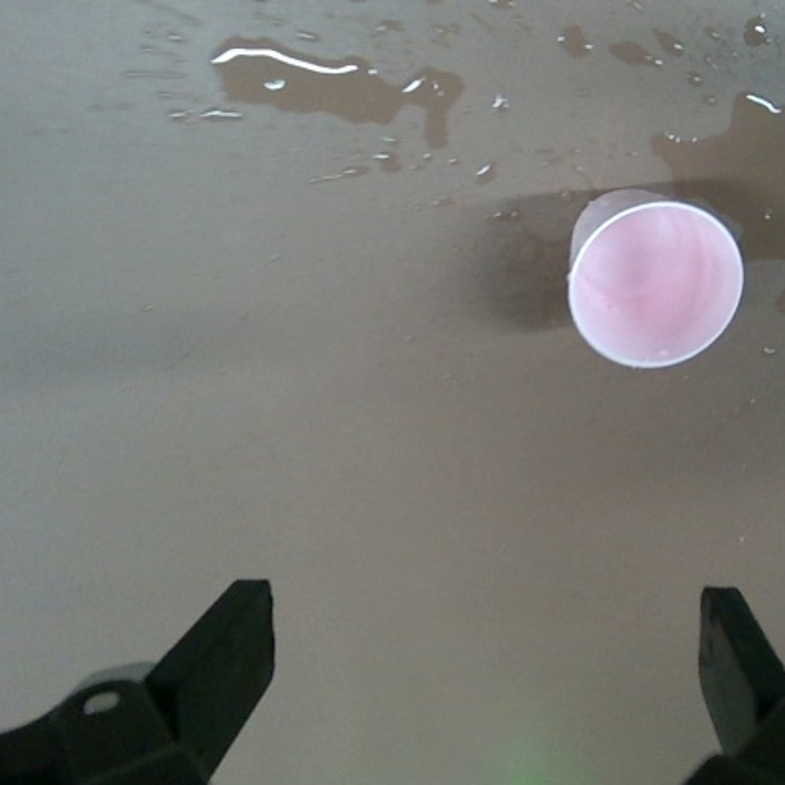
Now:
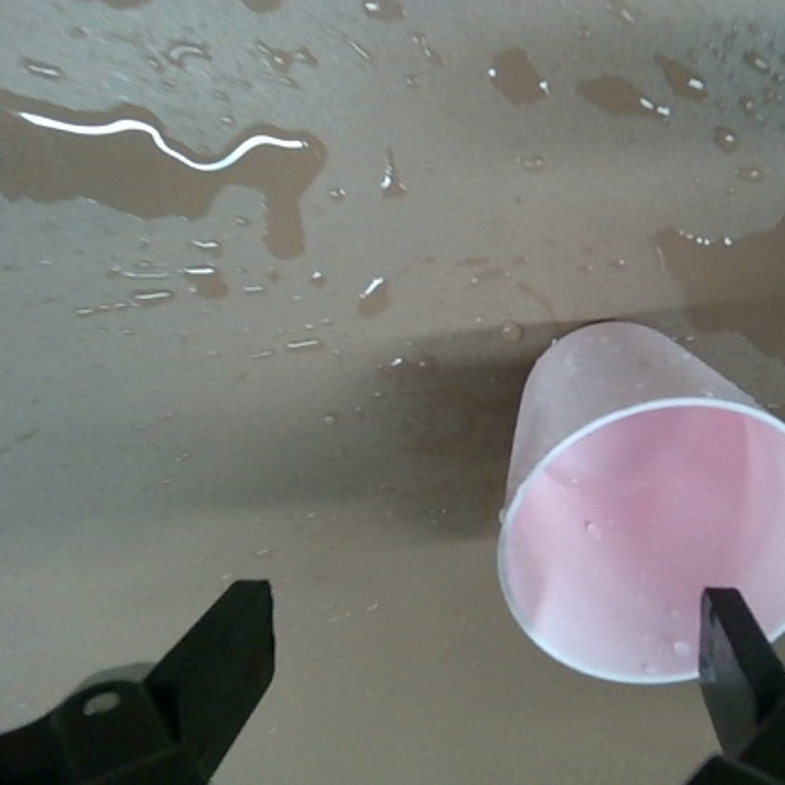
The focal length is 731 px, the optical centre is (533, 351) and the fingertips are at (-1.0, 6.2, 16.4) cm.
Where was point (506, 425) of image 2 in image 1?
[561, 254]
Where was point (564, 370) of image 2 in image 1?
[600, 209]
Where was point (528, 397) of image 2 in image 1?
[578, 229]
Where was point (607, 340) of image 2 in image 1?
[623, 192]
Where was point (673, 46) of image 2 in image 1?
[664, 24]
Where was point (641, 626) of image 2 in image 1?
[643, 345]
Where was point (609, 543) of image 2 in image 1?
[623, 316]
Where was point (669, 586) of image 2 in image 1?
[657, 332]
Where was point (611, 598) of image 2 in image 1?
[626, 334]
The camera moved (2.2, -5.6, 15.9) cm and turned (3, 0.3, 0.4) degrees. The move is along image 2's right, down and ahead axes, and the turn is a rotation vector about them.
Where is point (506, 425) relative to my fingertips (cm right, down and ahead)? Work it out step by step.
In image 1: (561, 254)
Lens distortion: small
Corrected for the turn = (561, 254) rotated by (-3, -0.3, -0.4) degrees = (556, 293)
Parallax in y = 293 − 425 = -132 px
Pixels from centre = 293 − 351 = -58 px
Depth = (focal length × move down − pixels from centre × move ahead) / parallax = (731 × (-5.6) − (-58) × 15.9) / (-132) = (-4093.6 − (-922.2)) / (-132) = -3171.4 / (-132) = 24.0 cm
Right of the camera = (x − centre x) × depth / focal length = (506 − 533) × 24.0 / 731 = -0.9 cm
Down from the camera = (y − centre y) × depth / focal length = (425 − 351) × 24.0 / 731 = 2.4 cm
Offset = (right, down, depth) − fingertips = (-0.9, 2.4, 24.0) − (-1.0, 6.2, 16.4) = (0.1, -3.8, 7.6) cm
If I closed now, would that point be between the fingertips? no
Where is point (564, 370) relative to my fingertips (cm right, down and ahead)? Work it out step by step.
In image 1: (600, 209)
Lens distortion: small
Corrected for the turn = (600, 209) rotated by (-3, -0.3, -0.4) degrees = (595, 248)
Parallax in y = 248 − 370 = -122 px
Pixels from centre = 248 − 351 = -103 px
Depth = (focal length × move down − pixels from centre × move ahead) / parallax = (731 × (-5.6) − (-103) × 15.9) / (-122) = (-4093.6 − (-1637.7)) / (-122) = -2455.9 / (-122) = 20.1 cm
Right of the camera = (x − centre x) × depth / focal length = (564 − 533) × 20.1 / 731 = 0.9 cm
Down from the camera = (y − centre y) × depth / focal length = (370 − 351) × 20.1 / 731 = 0.5 cm
Offset = (right, down, depth) − fingertips = (0.9, 0.5, 20.1) − (-1.0, 6.2, 16.4) = (1.9, -5.7, 3.7) cm
If I closed now, would that point be between the fingertips? no
